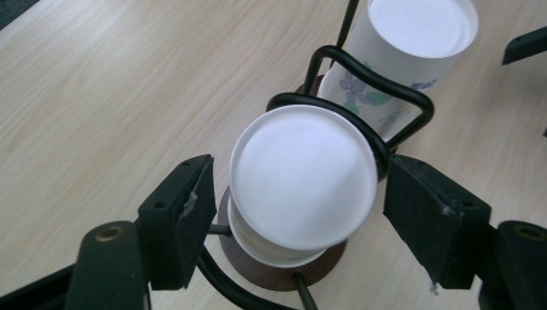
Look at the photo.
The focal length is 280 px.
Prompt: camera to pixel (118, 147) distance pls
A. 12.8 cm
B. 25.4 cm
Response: B

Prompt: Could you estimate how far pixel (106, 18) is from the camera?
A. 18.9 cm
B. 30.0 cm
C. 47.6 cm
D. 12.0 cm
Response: B

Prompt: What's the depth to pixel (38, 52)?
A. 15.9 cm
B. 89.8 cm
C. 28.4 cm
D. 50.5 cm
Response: C

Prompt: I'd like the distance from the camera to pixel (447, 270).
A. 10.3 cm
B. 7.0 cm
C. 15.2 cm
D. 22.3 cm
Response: B

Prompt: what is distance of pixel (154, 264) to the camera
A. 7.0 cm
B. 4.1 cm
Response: A

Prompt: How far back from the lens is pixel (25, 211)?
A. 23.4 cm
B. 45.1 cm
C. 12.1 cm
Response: A

